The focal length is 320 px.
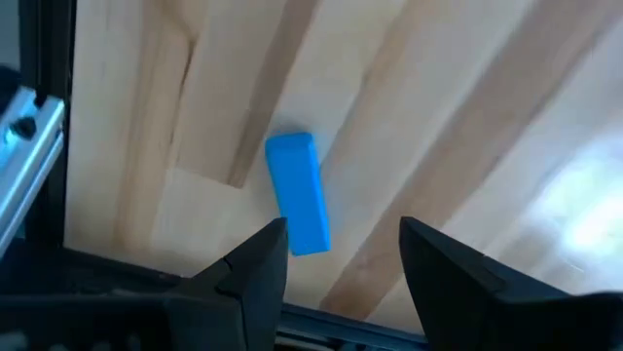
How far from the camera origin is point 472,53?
151mm

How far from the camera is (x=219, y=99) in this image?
0.516 feet

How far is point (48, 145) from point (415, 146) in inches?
7.43

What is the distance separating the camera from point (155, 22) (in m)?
0.14

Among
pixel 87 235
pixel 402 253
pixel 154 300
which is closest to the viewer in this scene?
pixel 154 300

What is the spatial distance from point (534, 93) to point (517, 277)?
0.14m

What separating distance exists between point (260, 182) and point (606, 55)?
0.19 meters

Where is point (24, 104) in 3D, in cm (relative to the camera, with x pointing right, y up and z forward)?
(-13.7, 3.3, 14.6)

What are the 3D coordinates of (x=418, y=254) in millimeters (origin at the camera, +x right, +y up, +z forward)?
(28, -22, 90)

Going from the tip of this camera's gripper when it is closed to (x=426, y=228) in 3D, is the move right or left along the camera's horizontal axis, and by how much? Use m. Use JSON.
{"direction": "right", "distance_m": 0.022}

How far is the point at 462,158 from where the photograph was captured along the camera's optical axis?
181mm

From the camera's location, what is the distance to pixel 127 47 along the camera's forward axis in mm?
142

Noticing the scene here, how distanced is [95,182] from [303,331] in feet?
0.57

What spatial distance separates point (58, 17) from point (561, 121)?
9.84 inches

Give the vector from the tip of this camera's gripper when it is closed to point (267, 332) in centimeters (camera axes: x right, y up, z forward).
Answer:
(-2.3, -2.1, -3.0)

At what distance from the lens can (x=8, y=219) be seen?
0.487ft

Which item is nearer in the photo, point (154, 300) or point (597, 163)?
point (154, 300)

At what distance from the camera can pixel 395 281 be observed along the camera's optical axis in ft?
0.77

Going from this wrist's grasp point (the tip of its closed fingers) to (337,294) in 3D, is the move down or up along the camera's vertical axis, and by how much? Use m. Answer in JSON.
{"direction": "down", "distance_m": 0.072}

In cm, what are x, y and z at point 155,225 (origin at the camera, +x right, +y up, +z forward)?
(-10.2, -3.1, 19.8)

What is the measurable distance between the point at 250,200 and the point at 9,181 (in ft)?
0.37

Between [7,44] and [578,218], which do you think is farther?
[578,218]

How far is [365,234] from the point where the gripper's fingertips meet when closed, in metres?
0.10

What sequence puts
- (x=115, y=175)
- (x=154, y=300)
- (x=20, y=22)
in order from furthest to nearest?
(x=115, y=175) → (x=20, y=22) → (x=154, y=300)

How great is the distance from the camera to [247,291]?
0.06 m

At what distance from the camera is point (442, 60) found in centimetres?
15.2
